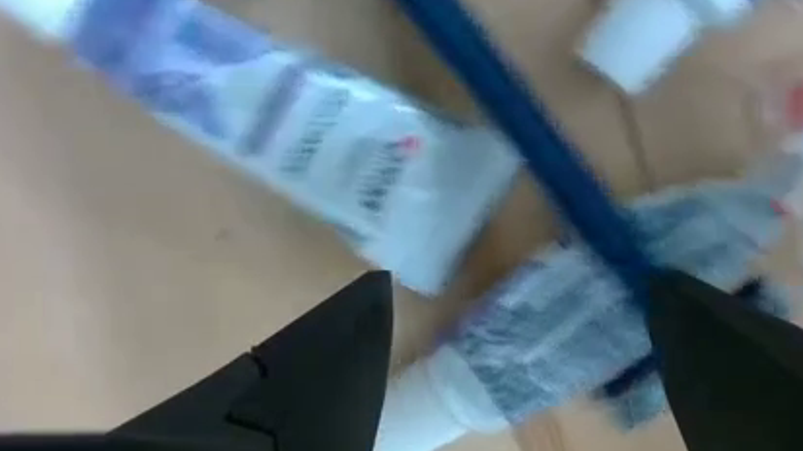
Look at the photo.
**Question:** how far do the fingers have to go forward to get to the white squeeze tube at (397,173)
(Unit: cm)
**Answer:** 2.3

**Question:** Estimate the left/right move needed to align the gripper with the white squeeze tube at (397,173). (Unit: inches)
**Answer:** left: 1.0

